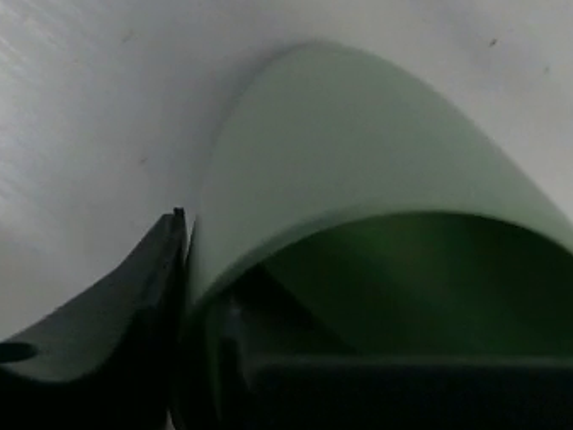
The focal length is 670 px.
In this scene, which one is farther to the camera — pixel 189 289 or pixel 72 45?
pixel 72 45

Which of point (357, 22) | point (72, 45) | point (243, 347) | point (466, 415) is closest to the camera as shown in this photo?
point (466, 415)

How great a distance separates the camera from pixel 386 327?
0.171 meters

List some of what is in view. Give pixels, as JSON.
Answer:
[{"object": "pale green cup", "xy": [366, 147]}]

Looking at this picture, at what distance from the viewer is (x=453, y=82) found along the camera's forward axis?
218 millimetres

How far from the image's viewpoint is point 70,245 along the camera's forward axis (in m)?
0.203

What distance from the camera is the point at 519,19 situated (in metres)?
0.216

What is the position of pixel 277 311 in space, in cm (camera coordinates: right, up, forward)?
(-0.1, -1.3, 9.4)

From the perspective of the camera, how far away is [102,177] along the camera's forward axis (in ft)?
0.649

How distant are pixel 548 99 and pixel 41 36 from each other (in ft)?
0.543

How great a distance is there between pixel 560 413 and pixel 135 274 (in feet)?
0.260

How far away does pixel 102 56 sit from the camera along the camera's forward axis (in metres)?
0.184

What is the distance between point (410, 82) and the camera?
0.204 meters

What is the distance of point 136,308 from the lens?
9.2cm

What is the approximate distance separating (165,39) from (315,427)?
16.9cm

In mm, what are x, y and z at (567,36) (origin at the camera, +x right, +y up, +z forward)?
(92, 59, 223)

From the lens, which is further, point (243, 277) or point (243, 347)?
point (243, 277)
